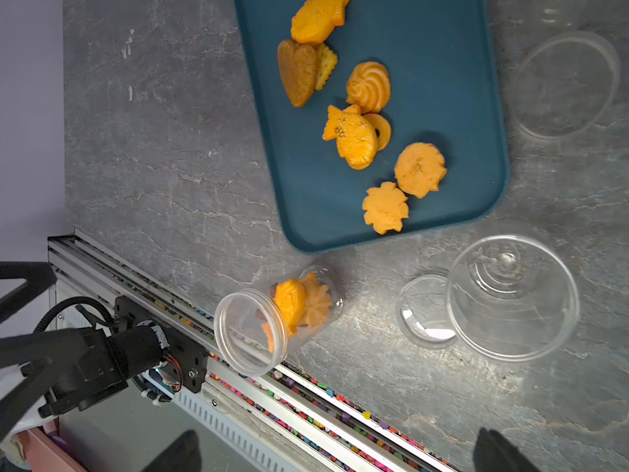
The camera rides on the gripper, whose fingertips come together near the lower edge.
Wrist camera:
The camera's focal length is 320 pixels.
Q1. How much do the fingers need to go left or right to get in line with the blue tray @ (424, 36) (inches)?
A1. 2.7 right

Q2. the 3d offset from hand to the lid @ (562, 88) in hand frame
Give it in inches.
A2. 6.3 right, 3.7 up, 7.8 forward

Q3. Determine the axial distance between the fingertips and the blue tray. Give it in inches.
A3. 9.9

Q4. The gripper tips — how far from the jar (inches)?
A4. 6.2

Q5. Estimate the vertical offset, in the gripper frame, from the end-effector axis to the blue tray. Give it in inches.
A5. 5.2 up

